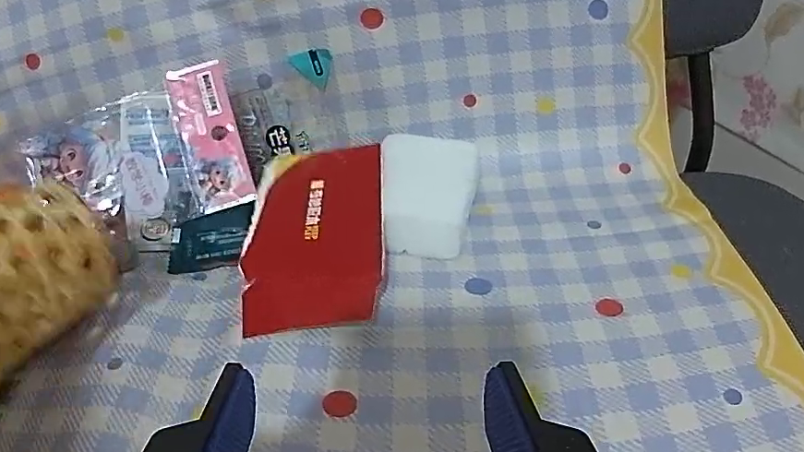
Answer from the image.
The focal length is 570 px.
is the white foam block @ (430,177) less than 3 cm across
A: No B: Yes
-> A: No
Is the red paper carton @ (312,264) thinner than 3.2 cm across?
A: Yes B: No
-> B: No
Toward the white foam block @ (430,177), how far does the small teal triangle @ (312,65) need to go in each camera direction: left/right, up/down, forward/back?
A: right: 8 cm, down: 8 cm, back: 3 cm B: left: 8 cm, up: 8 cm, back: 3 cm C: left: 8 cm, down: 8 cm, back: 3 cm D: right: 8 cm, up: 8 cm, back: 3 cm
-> A: right: 8 cm, down: 8 cm, back: 3 cm
